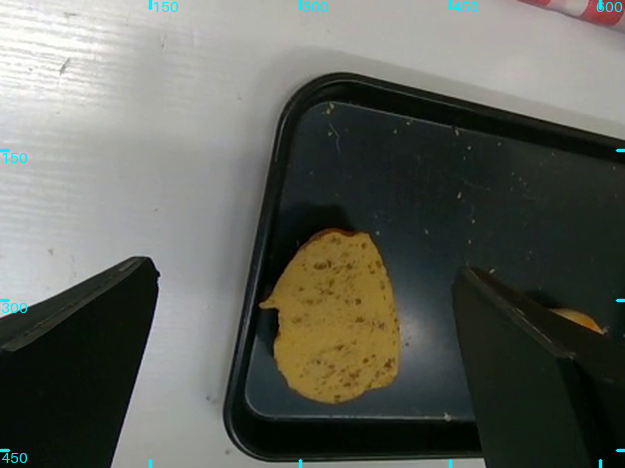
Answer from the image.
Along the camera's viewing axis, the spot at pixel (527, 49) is 14 inches out.
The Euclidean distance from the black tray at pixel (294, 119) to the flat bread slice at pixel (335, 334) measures 5 inches.
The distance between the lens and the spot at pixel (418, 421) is 16 inches.
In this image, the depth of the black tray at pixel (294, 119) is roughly 12 inches.
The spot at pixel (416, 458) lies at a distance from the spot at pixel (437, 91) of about 10 inches.
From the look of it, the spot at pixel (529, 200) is 15 inches from the camera.
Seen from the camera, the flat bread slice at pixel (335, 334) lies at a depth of 14 inches.
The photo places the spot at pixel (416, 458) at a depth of 16 inches.
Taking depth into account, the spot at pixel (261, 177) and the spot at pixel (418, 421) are 8 inches apart.
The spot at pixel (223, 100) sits 12 inches from the camera.
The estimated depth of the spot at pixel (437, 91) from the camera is 14 inches.
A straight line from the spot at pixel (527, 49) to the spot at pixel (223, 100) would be 8 inches long.
